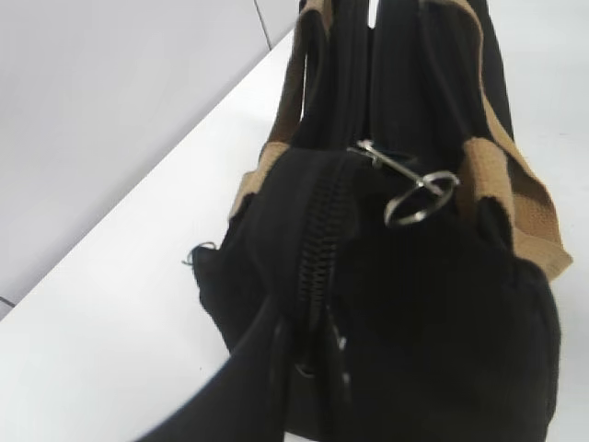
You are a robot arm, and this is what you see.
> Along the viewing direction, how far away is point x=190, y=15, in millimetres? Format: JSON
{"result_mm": 434}
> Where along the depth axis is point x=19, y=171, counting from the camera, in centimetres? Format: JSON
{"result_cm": 37.6}
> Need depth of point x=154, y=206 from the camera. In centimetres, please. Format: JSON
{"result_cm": 39.8}
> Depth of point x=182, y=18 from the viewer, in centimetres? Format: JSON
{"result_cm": 42.9}
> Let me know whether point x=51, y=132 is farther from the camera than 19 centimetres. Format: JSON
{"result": true}
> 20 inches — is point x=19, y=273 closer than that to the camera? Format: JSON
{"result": true}
